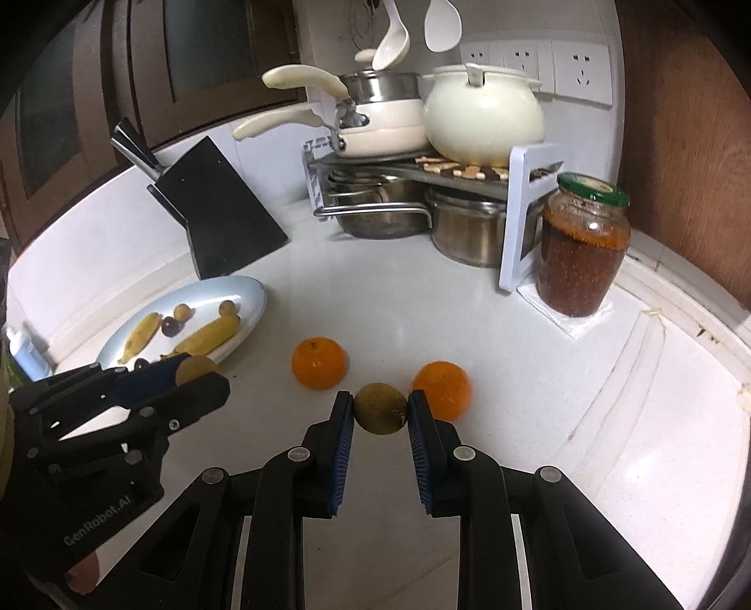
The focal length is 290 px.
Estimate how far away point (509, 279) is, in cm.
28.4
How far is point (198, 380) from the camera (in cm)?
11.3
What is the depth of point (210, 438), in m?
0.214
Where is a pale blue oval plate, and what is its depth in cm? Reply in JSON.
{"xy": [254, 301], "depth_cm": 33.7}
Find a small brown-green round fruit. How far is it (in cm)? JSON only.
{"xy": [379, 408], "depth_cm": 11.1}
